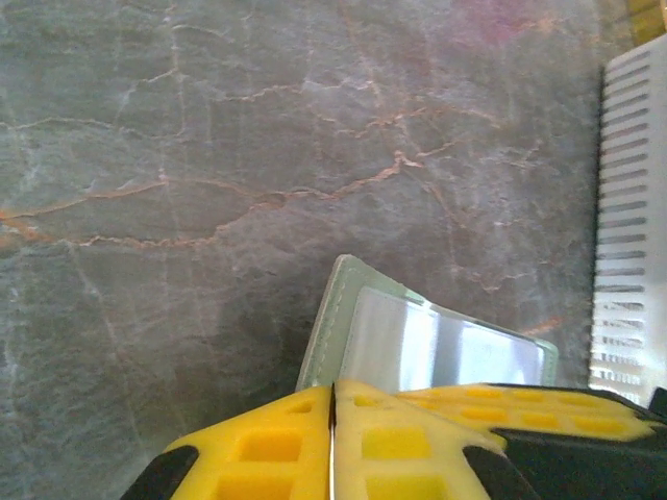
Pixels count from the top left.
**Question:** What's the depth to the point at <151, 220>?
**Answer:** approx. 10.7 cm

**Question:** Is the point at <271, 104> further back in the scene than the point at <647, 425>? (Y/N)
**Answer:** Y

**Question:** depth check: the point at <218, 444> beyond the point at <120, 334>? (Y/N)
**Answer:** N

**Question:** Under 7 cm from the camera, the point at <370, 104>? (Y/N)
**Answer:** N

